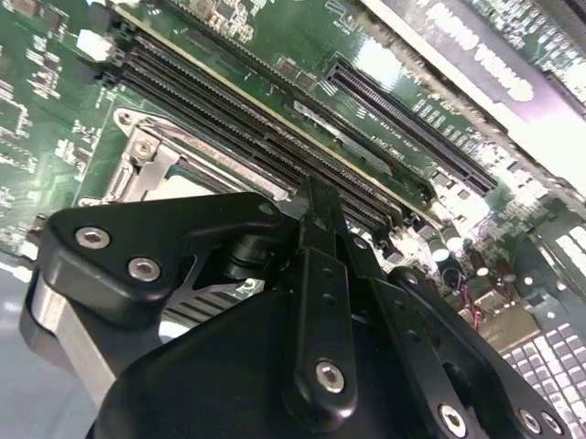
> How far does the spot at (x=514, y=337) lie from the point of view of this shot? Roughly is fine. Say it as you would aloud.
seven inches
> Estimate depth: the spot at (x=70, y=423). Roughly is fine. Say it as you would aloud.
seven inches
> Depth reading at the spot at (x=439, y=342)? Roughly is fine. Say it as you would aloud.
four inches
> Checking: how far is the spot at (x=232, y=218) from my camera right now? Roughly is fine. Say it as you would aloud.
four inches
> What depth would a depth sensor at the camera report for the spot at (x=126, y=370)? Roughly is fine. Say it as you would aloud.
two inches
